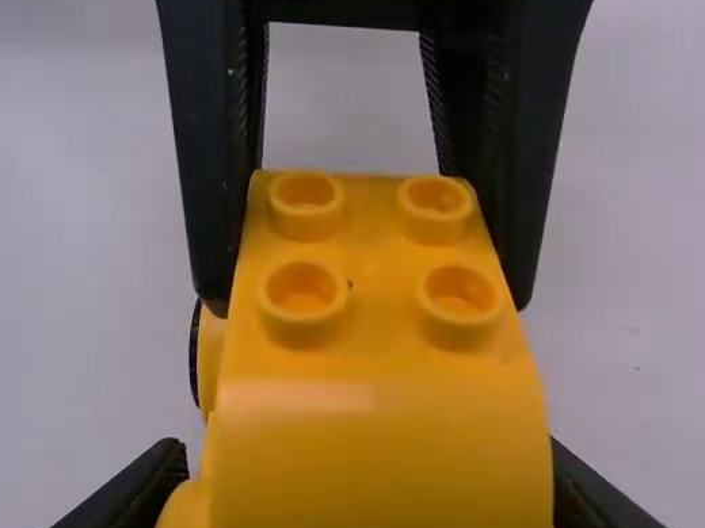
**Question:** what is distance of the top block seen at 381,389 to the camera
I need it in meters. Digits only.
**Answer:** 0.056

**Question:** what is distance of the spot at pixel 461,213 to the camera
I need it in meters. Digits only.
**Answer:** 0.070

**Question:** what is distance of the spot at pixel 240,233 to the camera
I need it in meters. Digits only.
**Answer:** 0.071

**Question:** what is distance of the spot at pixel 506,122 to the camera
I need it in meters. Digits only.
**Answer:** 0.068

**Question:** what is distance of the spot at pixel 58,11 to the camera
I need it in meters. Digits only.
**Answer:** 0.279

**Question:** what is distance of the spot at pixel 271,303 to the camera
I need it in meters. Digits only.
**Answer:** 0.060

